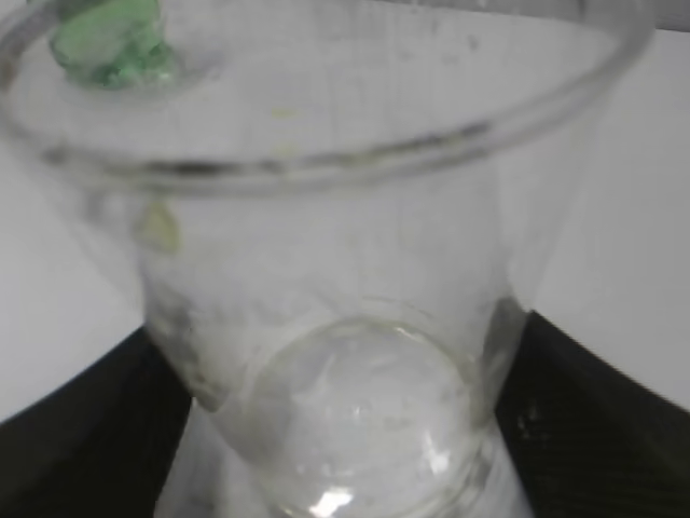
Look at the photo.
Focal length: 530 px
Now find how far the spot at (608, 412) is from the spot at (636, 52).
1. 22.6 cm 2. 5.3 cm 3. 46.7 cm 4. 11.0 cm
1
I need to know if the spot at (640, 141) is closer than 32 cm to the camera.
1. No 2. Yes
2
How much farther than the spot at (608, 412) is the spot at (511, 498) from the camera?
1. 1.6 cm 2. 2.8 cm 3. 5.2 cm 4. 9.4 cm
2
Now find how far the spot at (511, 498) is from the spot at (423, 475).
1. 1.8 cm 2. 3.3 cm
1
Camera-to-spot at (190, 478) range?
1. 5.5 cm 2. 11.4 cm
2
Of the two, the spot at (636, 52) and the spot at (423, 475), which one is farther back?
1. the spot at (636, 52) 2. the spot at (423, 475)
1
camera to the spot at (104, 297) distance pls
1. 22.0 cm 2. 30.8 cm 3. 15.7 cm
3
